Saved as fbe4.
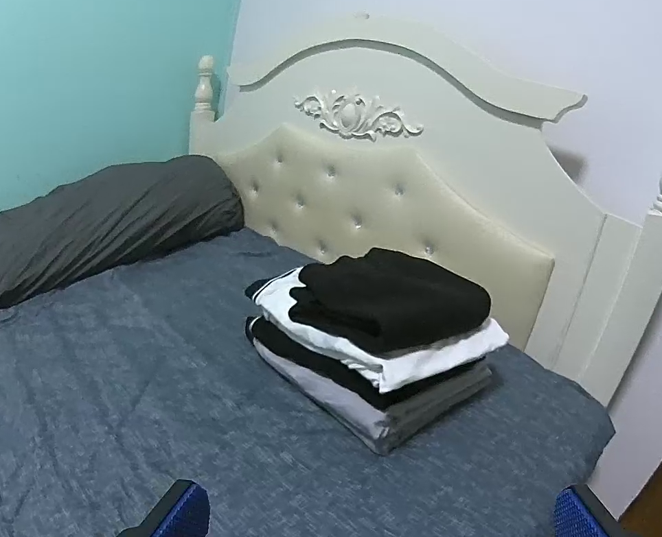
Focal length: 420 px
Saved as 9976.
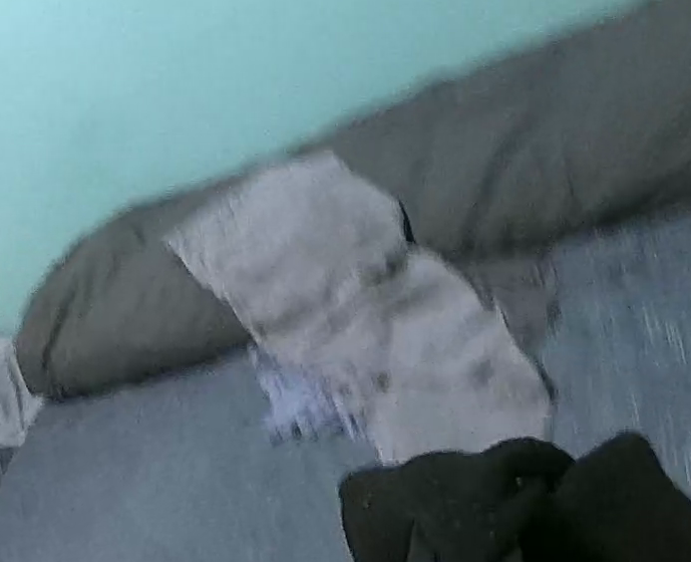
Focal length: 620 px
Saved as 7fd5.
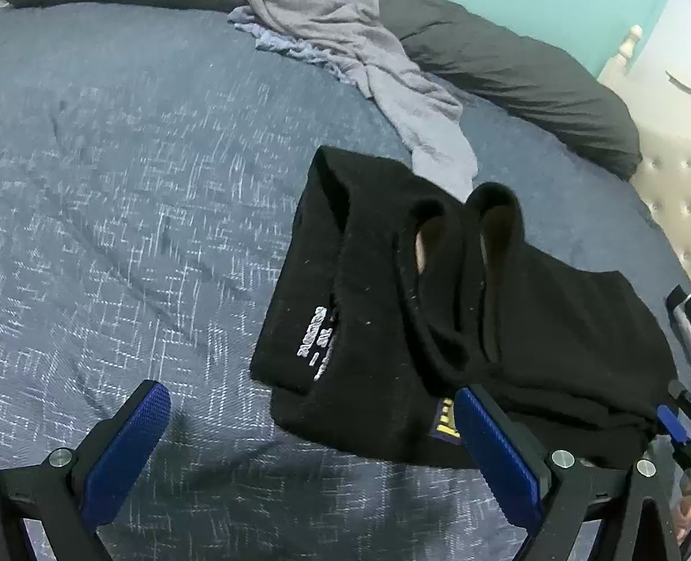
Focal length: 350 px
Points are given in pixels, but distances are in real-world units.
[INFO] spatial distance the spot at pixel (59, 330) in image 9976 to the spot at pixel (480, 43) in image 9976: 0.885 meters
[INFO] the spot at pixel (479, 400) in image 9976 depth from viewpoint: 0.545 meters
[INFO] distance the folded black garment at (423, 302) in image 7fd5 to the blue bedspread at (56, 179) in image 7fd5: 0.255 meters
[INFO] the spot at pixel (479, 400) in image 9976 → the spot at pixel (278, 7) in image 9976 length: 0.758 meters
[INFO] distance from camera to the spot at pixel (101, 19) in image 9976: 1.048 meters
